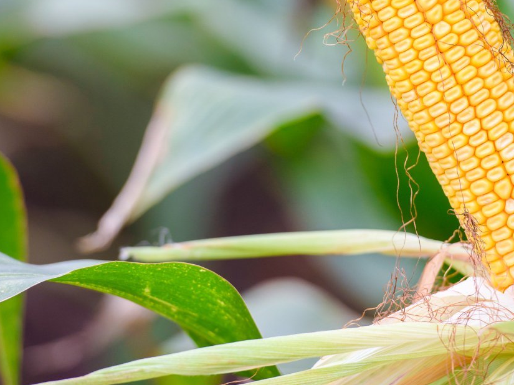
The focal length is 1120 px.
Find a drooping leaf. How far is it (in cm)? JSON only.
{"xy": [230, 130], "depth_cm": 61.9}
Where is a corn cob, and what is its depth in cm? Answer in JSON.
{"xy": [450, 57], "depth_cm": 35.1}
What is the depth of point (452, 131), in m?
0.357
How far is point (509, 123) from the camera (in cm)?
35.7
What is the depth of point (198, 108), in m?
0.635
